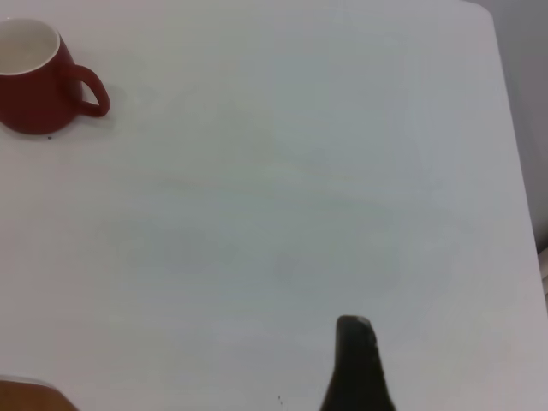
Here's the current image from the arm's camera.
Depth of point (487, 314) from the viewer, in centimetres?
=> ~50.1 centimetres.
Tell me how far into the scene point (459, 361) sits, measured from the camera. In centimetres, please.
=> ~47.6 centimetres.
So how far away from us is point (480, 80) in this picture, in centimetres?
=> ~65.2 centimetres.
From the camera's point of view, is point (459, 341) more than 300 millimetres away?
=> Yes.
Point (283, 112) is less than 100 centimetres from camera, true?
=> Yes.
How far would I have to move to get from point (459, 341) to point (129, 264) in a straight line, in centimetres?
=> ~31.6 centimetres.
